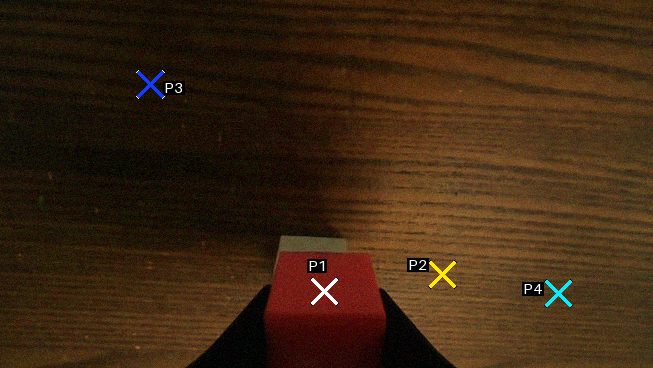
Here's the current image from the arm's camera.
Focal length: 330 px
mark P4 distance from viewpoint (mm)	141
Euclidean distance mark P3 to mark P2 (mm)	133
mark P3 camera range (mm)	113
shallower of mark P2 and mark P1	mark P1
